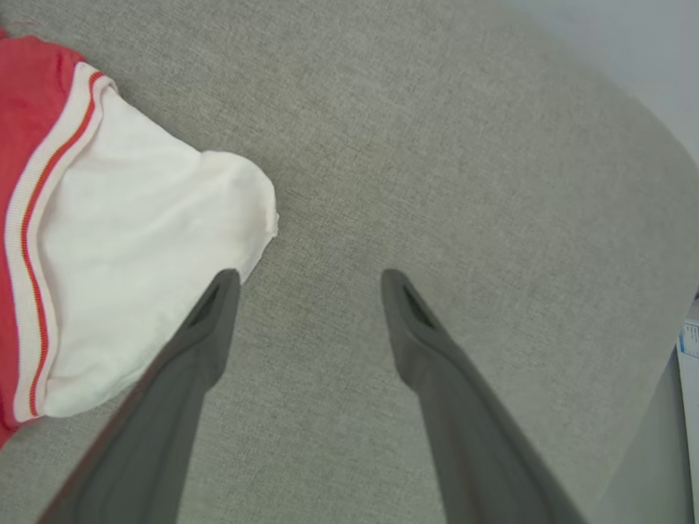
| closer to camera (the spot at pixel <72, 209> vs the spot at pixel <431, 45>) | the spot at pixel <72, 209> |
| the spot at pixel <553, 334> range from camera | 247 millimetres |
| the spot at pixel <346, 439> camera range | 205 millimetres |
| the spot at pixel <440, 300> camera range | 216 millimetres |
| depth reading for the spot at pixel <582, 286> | 253 millimetres |
